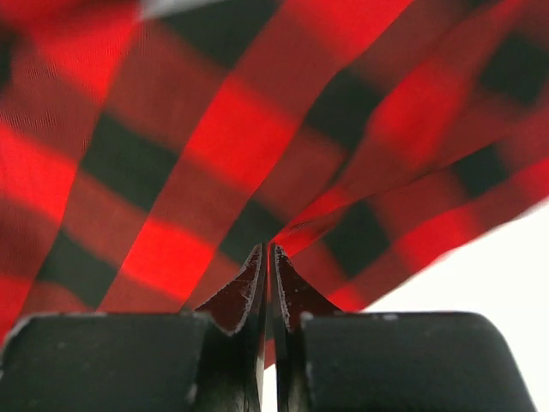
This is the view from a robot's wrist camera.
[request] How far away from the viewer does the plaid cloth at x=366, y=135 sit? [cm] Just the number.
[reply] 14.2
[request] Is the plaid cloth positioned to the left or right of the gripper in this frame?
[reply] right
